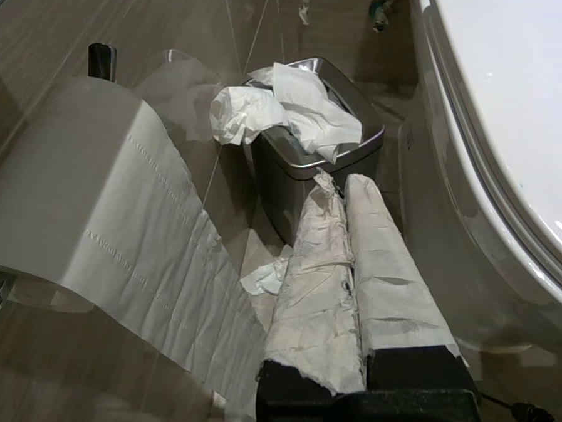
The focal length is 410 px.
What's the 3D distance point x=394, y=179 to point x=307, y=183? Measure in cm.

39.5 centimetres.

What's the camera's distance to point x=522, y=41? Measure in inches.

17.7 inches.

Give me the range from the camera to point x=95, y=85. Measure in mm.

202 millimetres.

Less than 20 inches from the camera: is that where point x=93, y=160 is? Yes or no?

Yes.

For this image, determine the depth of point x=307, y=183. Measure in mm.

605 millimetres.

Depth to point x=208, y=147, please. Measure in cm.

58.0 centimetres.

